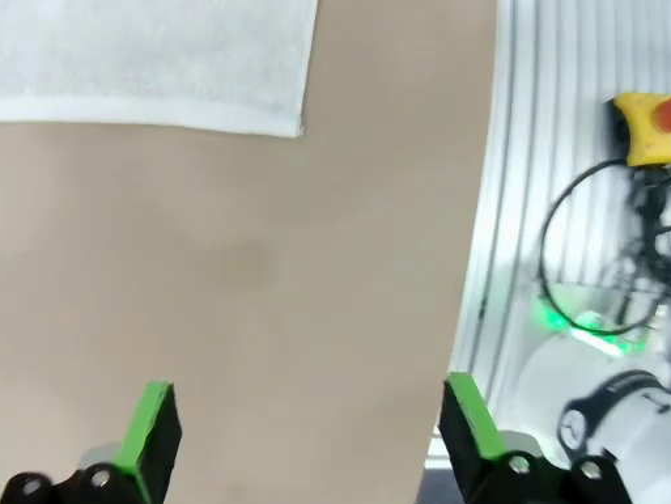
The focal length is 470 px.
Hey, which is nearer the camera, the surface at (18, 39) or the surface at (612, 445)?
The surface at (18, 39).

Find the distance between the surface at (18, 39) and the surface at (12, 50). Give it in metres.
About 0.010 m.

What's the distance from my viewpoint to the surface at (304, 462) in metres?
About 0.357 m.

